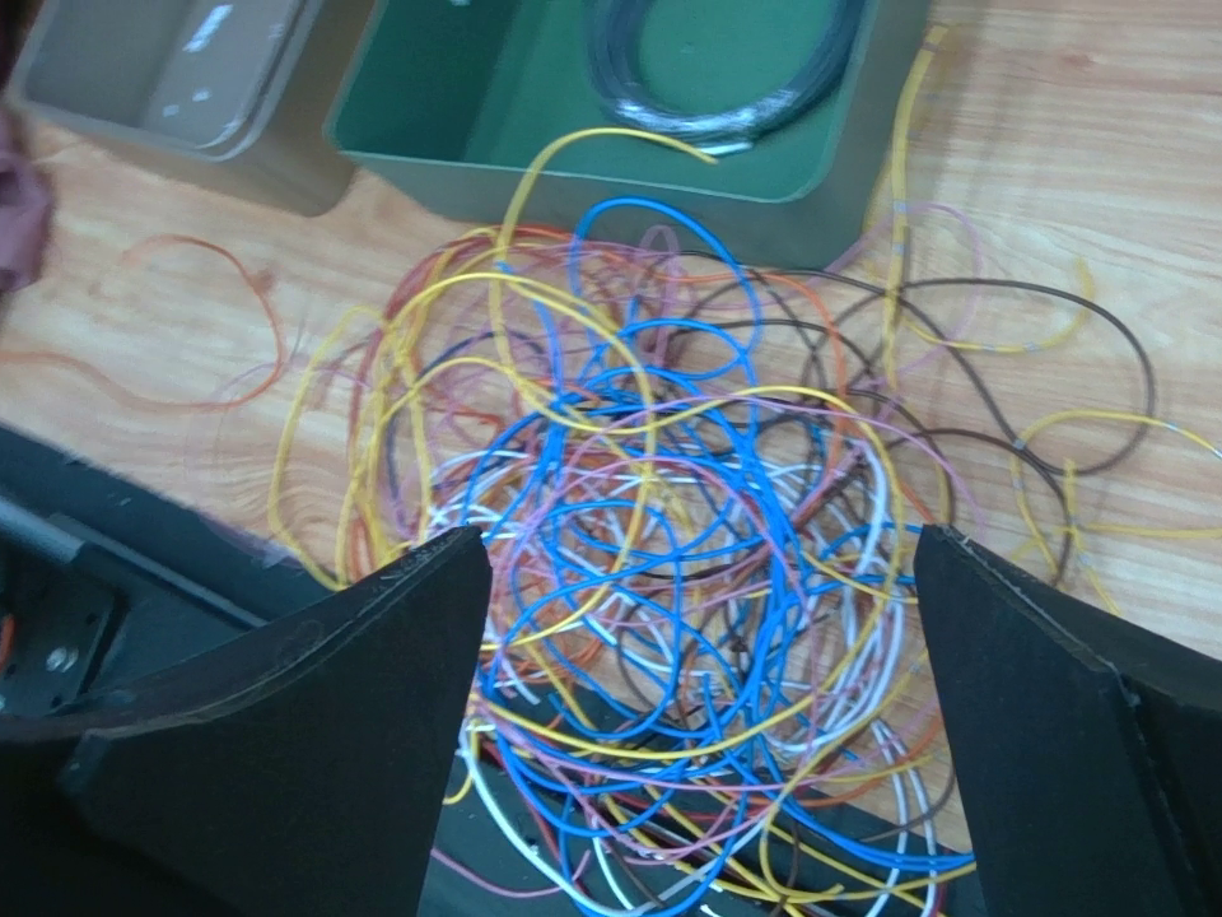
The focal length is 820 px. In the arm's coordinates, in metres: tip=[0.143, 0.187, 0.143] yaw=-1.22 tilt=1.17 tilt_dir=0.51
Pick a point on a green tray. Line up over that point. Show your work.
Green tray: pixel (465, 93)
Going straight down, the gripper lands at: (840, 602)
Error right in the picture ≈ -0.153 m
Error up in the picture ≈ 0.227 m
Picture right, in the arm's axes = (cos(yaw), sin(yaw)) = (cos(-1.22), sin(-1.22)) = (0.344, -0.939)
Picture up, in the arm's axes = (-sin(yaw), cos(yaw)) = (0.939, 0.344)
Move = error right × picture right + error up × picture up = -0.153 × (0.344, -0.939) + 0.227 × (0.939, 0.344) = (0.161, 0.222) m
New position = tip + move = (0.143, 0.187) + (0.161, 0.222) = (0.304, 0.409) m
Distance to move = √(0.161² + 0.222²) = 0.274 m
Lined up before the move (within 0.02 m)? 0.274 ≥ 0.02, so no
